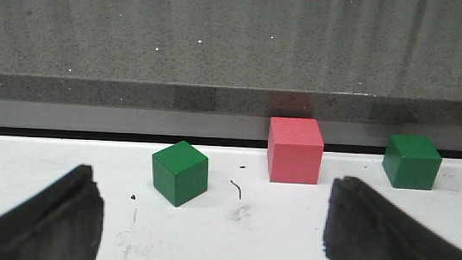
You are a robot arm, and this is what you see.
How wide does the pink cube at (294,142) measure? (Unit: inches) 2.6 in.
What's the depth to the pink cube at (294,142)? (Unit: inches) 19.7 in.
